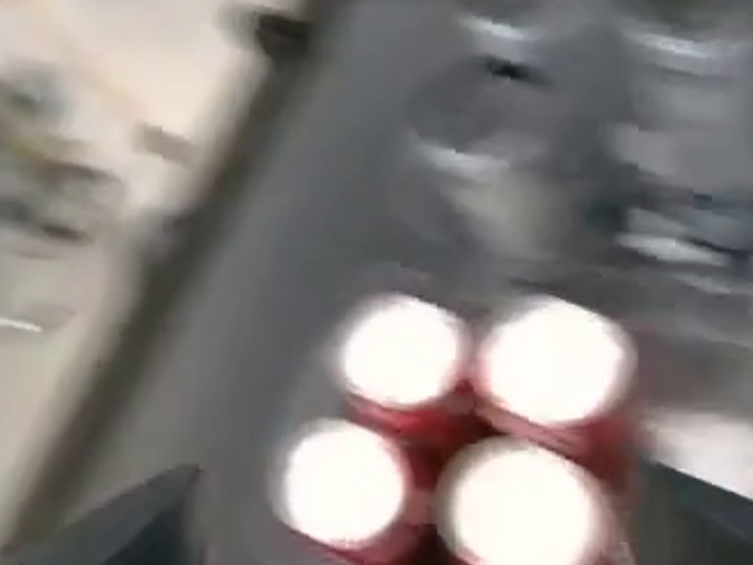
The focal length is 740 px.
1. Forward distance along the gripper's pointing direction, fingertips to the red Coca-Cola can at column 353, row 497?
18.7 centimetres.
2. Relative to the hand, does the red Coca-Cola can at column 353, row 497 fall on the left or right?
Easy: left.
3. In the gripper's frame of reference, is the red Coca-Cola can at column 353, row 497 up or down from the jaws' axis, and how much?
Go 10.4 centimetres down.
